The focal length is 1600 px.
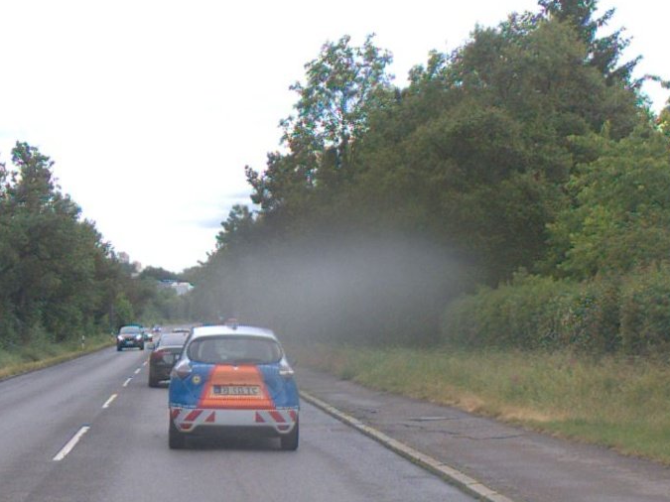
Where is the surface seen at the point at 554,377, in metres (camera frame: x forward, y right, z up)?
(31.03, 4.19, -2.33)

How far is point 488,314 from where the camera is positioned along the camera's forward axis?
4346 cm

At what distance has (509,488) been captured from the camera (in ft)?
49.2

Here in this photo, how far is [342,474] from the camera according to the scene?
56.1ft

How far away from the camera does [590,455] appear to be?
17.9 metres

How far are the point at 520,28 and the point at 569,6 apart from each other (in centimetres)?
947

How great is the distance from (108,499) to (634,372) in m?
16.0

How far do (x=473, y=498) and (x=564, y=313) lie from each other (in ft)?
70.9

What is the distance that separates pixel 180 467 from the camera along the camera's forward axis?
1762 cm

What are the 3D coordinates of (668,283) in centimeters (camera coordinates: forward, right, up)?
(2834, 578, -54)

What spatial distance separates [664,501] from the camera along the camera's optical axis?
44.2ft

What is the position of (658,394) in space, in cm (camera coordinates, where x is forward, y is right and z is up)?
(2565, 509, -217)

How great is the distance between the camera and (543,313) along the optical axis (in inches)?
1473

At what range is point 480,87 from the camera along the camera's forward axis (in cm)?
5659

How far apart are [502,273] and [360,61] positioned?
28111 mm

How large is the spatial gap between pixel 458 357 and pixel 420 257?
11.0 metres

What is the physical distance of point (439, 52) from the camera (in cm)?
6336
